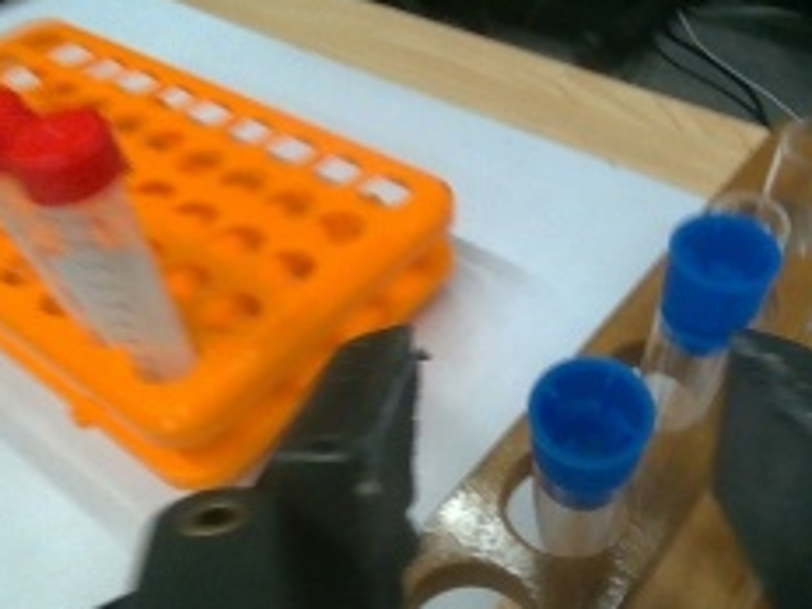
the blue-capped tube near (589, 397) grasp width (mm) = 13
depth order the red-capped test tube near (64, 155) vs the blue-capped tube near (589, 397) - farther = red-capped test tube
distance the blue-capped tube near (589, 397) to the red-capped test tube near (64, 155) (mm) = 114
